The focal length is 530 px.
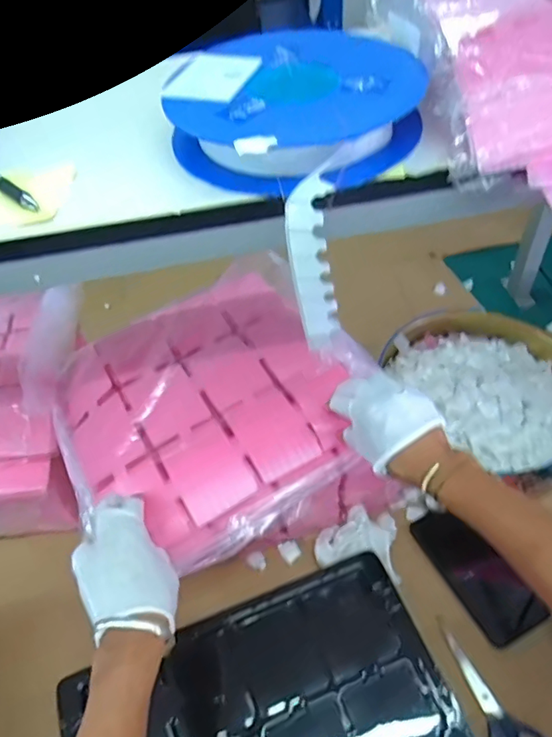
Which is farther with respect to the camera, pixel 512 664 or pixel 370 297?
pixel 370 297

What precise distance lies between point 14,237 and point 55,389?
0.32 metres

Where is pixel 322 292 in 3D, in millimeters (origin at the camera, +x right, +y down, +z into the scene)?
(36, -59, 413)

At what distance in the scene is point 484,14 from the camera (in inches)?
14.95

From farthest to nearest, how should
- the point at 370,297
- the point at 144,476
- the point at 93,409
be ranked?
the point at 370,297 → the point at 93,409 → the point at 144,476

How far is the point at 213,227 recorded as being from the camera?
40.5 cm

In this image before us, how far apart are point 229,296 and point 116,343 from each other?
0.16m

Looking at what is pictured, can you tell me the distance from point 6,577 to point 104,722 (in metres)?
0.44

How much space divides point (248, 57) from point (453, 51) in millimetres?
173

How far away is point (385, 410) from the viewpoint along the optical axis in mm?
516

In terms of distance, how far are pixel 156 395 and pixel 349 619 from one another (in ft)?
1.09

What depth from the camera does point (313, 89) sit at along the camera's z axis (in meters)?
0.42

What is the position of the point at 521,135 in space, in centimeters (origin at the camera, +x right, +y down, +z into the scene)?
(16.7, -15.9, 36.2)

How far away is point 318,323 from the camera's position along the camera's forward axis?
43.7 cm

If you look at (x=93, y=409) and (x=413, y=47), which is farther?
(x=93, y=409)

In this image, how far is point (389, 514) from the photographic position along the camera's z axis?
70.5 cm

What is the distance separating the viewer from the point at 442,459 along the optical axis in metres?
0.49

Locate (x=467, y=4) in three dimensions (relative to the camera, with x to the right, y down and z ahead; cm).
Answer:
(14.3, -27.1, 39.6)

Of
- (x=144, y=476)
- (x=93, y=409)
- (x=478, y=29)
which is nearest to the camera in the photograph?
(x=478, y=29)

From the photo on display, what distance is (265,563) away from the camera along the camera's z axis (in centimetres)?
67.7

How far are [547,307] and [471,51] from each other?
70.0cm

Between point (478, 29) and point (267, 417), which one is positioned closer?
point (478, 29)

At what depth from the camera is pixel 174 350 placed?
2.178 feet
